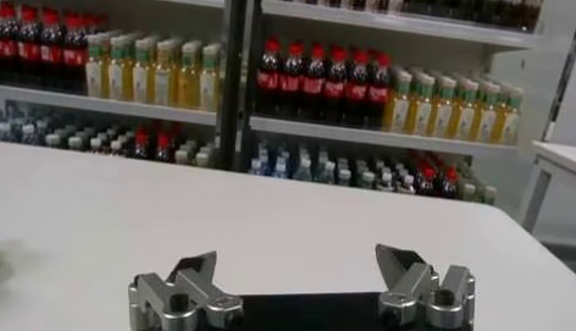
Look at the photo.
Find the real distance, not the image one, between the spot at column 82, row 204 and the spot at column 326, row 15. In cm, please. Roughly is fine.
97 cm
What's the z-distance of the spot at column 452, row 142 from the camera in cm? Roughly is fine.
128 cm
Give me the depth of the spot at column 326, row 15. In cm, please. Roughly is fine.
122 cm
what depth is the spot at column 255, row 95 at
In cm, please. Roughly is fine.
129 cm
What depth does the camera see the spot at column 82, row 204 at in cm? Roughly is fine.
45 cm
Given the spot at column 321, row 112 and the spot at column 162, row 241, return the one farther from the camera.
The spot at column 321, row 112
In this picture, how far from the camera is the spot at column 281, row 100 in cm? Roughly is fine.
131 cm
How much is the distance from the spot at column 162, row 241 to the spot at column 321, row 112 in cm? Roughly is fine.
98 cm
